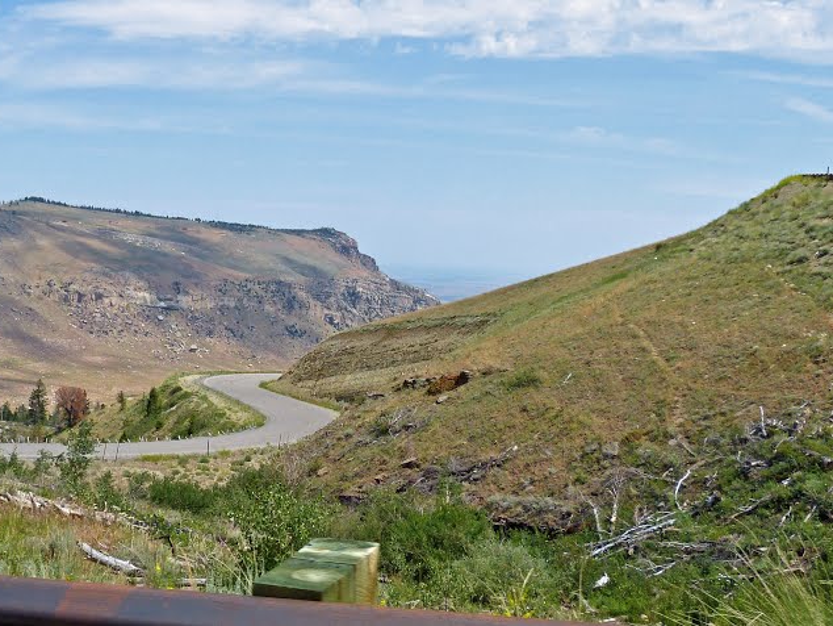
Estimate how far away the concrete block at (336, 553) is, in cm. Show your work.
Endpoints: (297, 556), (380, 556)
Actual size ~ 25.4 cm
Apparent size = 380 - 297 = 83 px
Focal length ~ 1020 px
Distance = focal length * actual size / apparent size = 1020 * 25.4 / 83 = 312.1 cm
